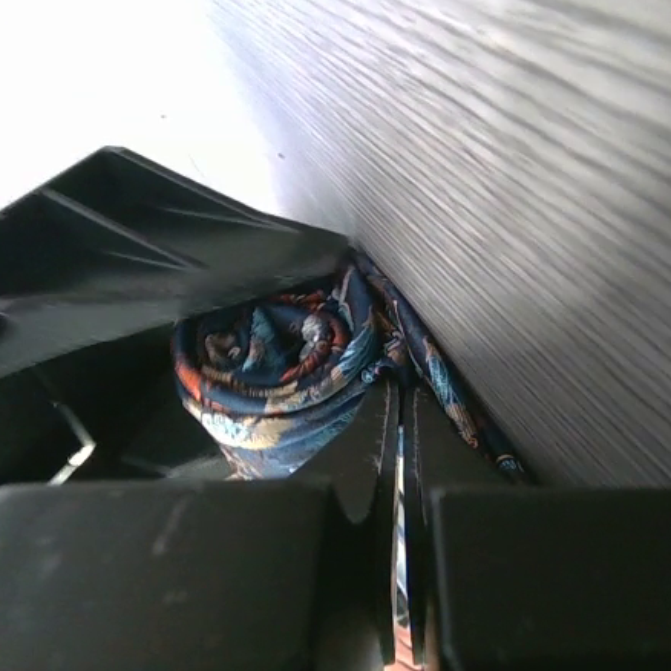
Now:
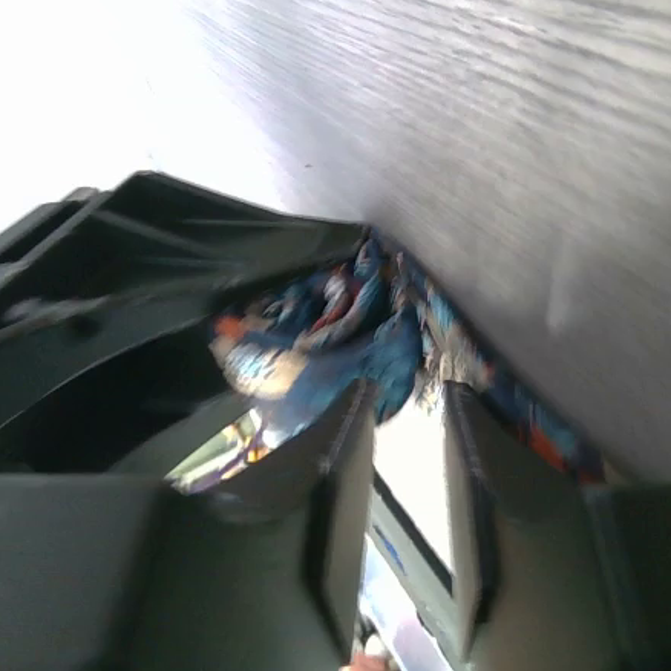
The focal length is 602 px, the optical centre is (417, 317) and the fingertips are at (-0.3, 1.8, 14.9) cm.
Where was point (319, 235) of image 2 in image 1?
[291, 239]
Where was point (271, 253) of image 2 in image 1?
[231, 258]
